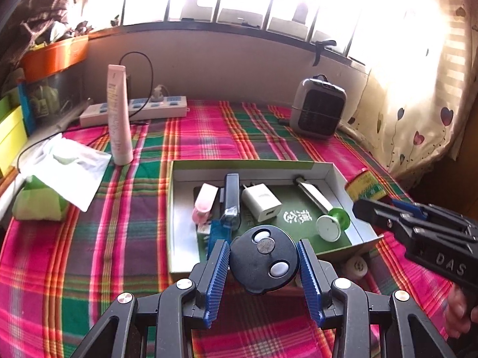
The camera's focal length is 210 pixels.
Q1. If the robot grabbed the upright pink tube when it meant to grab the grey heater, did it err to the right or left?
(a) right
(b) left
A1. b

Q2. Someone behind the camera has a finger on the round black key fob. Should I tell them to slide it left or right to reach the power strip?
(a) right
(b) left
A2. b

Q3. Approaching the round black key fob to sweep it apart from the power strip: come at it from the right or left, in camera terms?
(a) left
(b) right
A3. a

Q4. Shifting the upright pink tube which way, left or right in the camera view, would widen the horizontal gap between it and the grey heater?
(a) left
(b) right
A4. a

Q5. Subtracting the camera distance of the green spool from that of the round black key fob, is the result positive or negative?
(a) negative
(b) positive
A5. a

Q6. For a person standing where the camera is and facing the same way, which hand, left or right, is farther from the green spool?
(a) right
(b) left
A6. b

